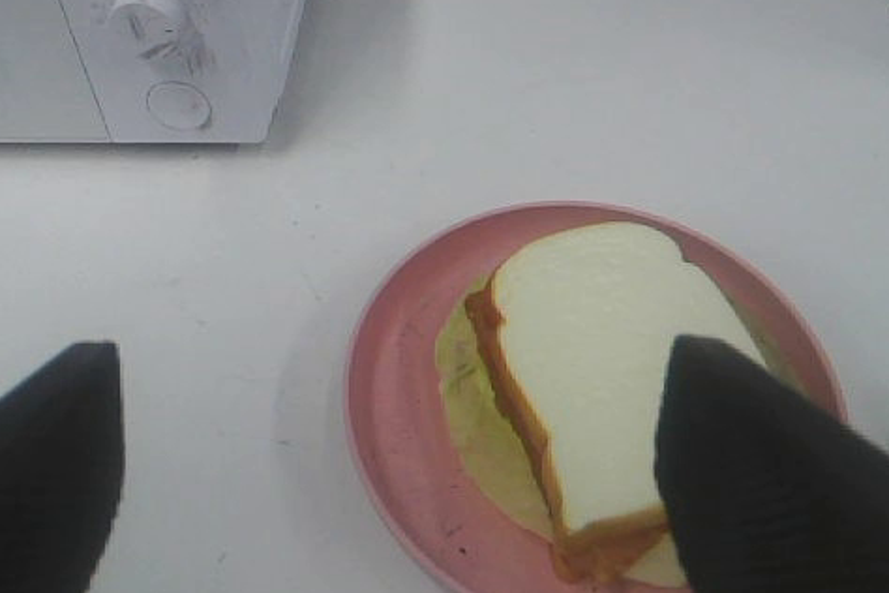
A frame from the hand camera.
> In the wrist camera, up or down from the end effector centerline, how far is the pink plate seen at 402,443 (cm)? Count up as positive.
-19.1
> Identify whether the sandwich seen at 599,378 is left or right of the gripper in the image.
right
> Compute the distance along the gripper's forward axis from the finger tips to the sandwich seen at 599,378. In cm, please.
21.8
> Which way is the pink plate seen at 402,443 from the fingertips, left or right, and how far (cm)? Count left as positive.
-1.0
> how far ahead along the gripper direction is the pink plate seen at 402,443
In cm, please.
24.0
